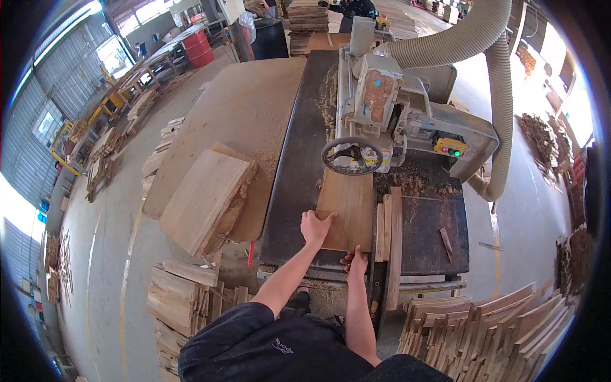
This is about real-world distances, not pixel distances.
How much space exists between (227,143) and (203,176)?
0.814ft

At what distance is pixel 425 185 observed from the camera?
0.756 meters

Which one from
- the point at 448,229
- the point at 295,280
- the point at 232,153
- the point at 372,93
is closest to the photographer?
the point at 295,280

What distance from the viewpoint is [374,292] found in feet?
1.912

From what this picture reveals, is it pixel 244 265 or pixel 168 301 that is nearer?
pixel 168 301

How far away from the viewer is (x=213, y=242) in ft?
2.358

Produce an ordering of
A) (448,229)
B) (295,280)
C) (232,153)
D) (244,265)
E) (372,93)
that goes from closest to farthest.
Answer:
(295,280)
(372,93)
(448,229)
(232,153)
(244,265)

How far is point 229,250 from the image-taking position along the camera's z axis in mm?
1531

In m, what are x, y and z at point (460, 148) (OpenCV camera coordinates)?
(0.679, -0.186, 0.618)

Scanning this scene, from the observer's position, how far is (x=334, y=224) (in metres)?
0.692

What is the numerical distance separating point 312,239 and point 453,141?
2.276 feet

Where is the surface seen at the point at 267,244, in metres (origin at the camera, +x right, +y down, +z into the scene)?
(-0.131, 0.204, 0.726)

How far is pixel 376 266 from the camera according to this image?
1.968ft

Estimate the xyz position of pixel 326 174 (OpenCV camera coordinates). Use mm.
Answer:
(101, -69, 784)

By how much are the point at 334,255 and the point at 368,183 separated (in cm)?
31.0

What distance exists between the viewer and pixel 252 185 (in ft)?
2.781

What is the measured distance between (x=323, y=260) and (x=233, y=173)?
1.719 feet

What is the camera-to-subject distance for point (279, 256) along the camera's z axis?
2.354ft

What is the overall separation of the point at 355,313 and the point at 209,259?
1.367m

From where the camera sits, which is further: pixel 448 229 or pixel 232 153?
pixel 232 153

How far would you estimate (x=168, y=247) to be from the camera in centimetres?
157.5

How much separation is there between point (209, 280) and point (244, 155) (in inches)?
33.59

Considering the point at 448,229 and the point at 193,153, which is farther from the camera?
the point at 193,153
